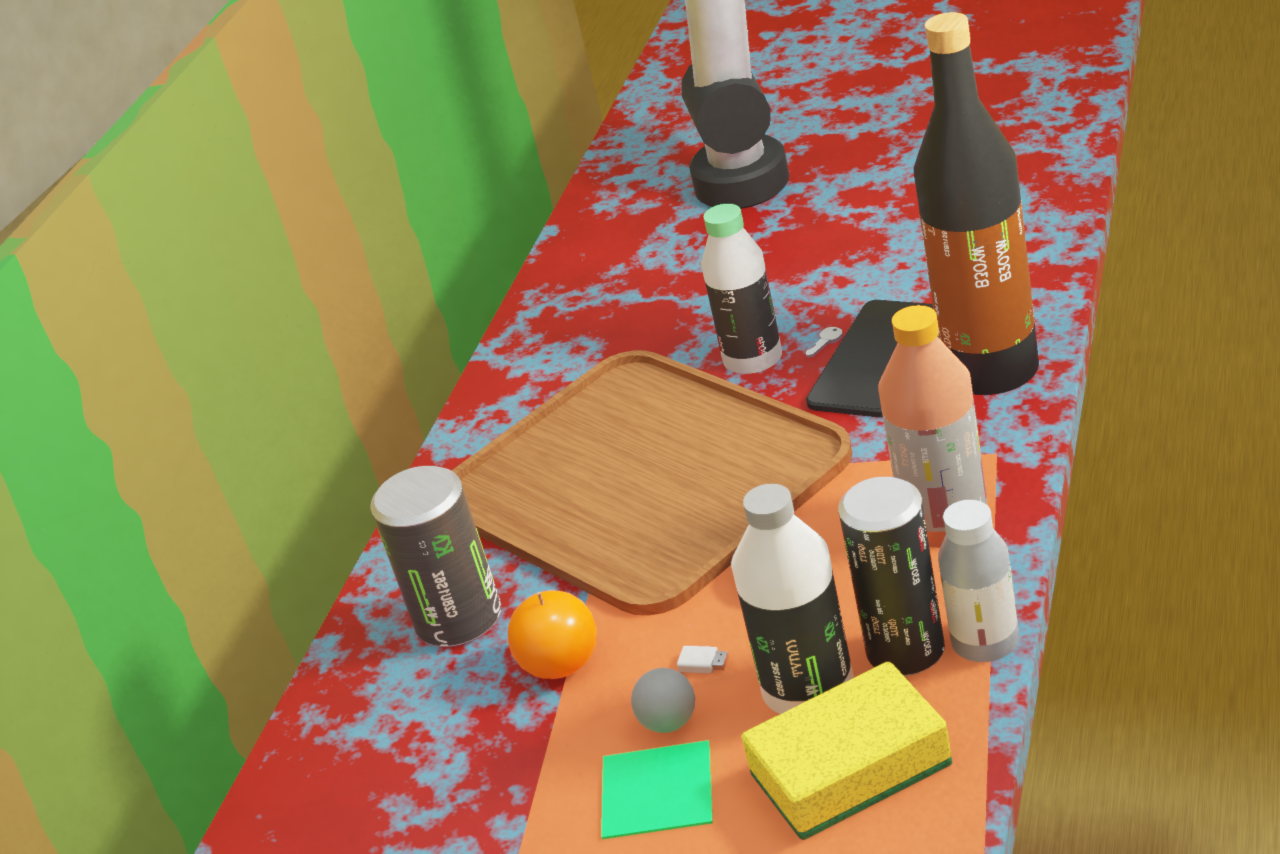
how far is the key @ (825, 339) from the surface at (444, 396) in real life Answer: Around 0.55m
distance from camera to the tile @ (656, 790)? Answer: Around 1.28m
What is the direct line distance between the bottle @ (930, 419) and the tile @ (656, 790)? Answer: Around 0.31m
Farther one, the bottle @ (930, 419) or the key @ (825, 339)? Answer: The key
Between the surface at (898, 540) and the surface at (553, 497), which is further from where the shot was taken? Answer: The surface at (553, 497)
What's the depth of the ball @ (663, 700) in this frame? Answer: Around 1.30m
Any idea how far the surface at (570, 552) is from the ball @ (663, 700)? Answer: Around 0.23m
